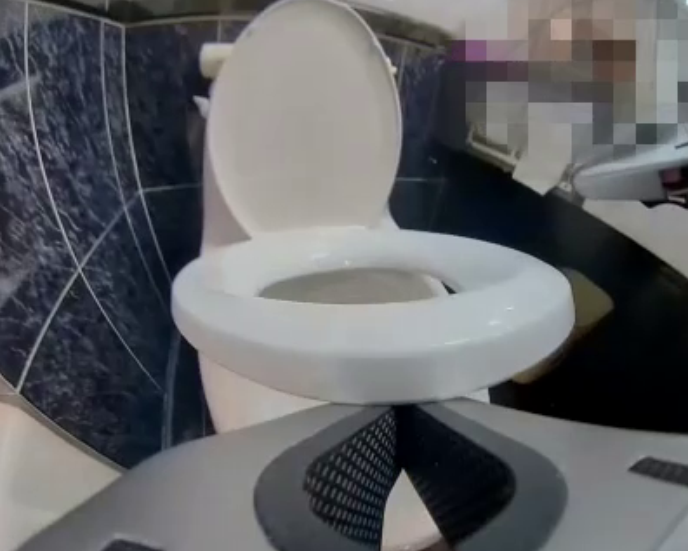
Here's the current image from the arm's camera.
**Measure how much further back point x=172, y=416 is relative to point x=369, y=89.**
200 millimetres

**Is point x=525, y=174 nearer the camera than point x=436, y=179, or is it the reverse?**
point x=525, y=174

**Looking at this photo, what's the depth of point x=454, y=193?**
886 millimetres

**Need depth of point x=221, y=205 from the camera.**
464 millimetres

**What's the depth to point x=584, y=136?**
288 millimetres

